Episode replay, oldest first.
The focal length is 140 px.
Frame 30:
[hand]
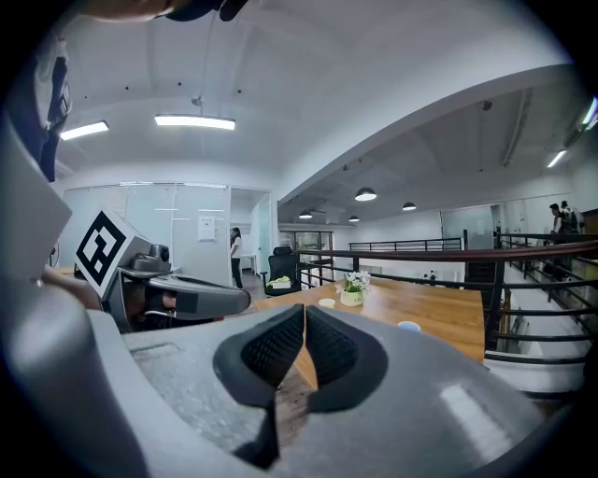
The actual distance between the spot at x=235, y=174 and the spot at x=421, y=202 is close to 6.32 m.
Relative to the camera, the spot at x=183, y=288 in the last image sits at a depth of 0.10 m.
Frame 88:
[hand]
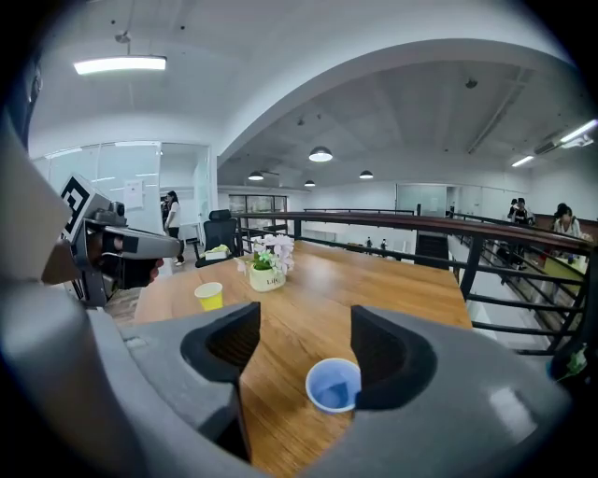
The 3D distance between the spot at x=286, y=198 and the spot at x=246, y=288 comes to 6.30 m.
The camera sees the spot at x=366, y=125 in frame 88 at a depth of 3.17 m.
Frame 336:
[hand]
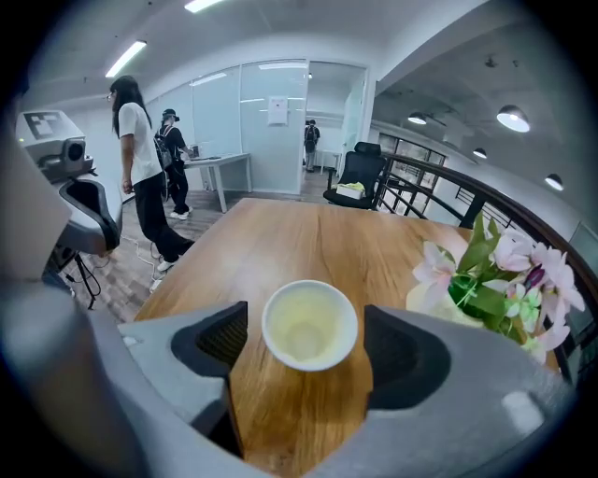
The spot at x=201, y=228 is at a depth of 1.60 m.
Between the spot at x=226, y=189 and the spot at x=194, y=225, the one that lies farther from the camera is the spot at x=226, y=189.
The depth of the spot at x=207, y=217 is 1.80 m.
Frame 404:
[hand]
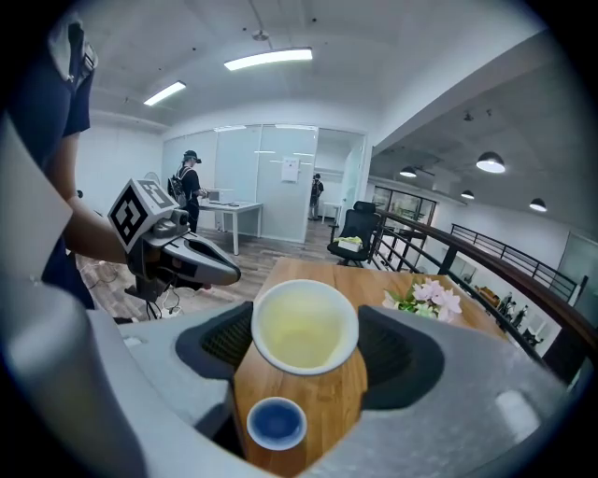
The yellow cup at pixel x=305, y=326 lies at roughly 0.10 m from the camera.
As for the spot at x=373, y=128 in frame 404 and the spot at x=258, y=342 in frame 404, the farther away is the spot at x=373, y=128 in frame 404.
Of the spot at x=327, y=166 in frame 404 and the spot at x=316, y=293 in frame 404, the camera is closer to the spot at x=316, y=293 in frame 404.
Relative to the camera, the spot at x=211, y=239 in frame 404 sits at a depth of 2.55 m.
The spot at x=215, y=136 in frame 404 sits 2.57 m from the camera.
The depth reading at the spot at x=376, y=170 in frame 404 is 4.35 m.
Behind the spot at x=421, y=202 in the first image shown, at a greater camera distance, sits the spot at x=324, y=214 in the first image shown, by 2.00 m.
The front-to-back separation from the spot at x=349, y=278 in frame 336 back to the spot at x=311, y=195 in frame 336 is 2.47 m.
